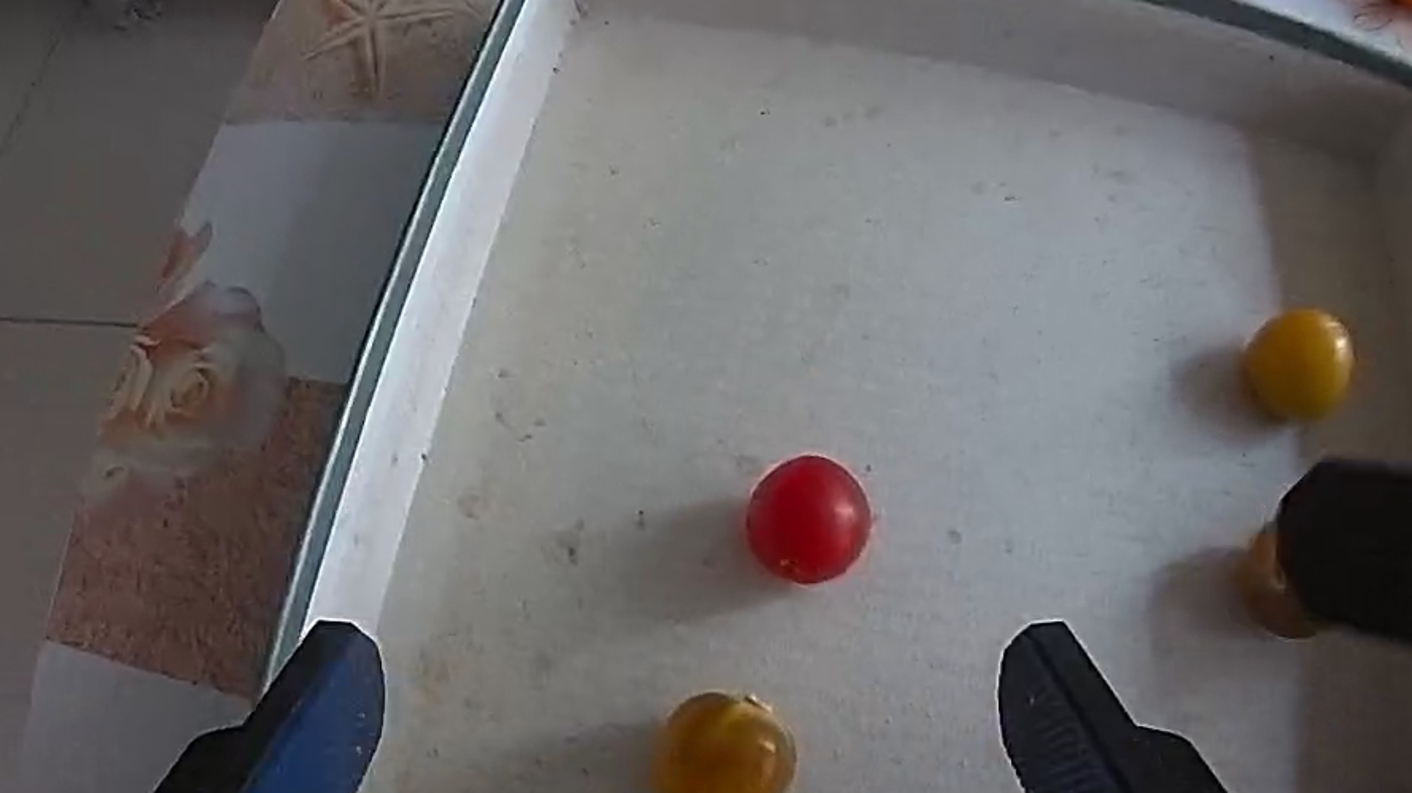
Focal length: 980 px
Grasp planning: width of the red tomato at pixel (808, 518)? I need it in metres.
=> 0.019 m.
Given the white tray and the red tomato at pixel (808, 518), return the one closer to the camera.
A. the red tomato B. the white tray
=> A
